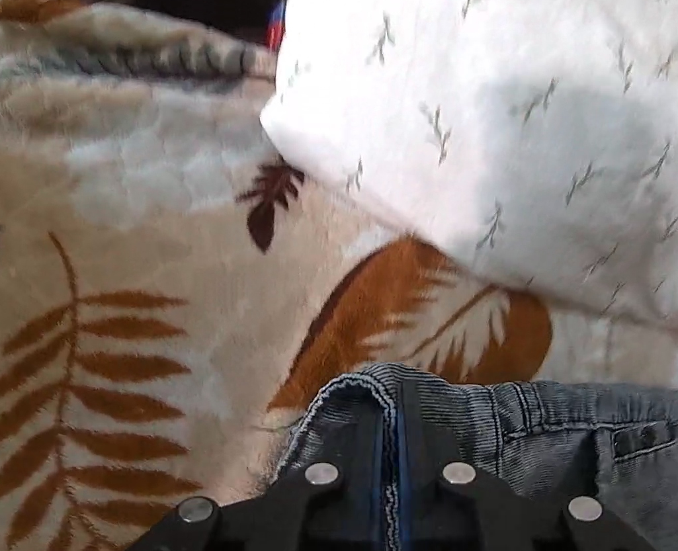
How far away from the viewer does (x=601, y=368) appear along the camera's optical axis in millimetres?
221

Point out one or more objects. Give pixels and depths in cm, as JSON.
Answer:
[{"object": "white pillow", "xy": [526, 97], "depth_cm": 16.0}]

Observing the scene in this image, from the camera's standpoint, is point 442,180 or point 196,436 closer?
point 196,436

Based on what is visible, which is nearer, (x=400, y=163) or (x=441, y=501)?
(x=441, y=501)

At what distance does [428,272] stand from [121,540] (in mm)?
201

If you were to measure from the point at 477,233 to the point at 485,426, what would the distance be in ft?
0.33

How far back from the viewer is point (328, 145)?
7.76 inches

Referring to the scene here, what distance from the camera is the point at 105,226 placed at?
0.18 m

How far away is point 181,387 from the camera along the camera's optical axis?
0.16 m

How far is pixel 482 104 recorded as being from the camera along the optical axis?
0.546 ft

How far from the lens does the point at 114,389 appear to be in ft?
0.49

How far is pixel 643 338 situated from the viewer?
0.25 metres

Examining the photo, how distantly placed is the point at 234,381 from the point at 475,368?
12.1 centimetres

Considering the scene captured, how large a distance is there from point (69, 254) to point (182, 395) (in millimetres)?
90

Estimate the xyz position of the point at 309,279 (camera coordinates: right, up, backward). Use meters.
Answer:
(-0.015, -0.002, -0.200)

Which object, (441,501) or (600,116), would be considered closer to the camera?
(441,501)

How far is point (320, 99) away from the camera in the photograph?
18.7 cm

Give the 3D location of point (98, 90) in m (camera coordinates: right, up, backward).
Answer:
(-0.143, 0.107, -0.189)
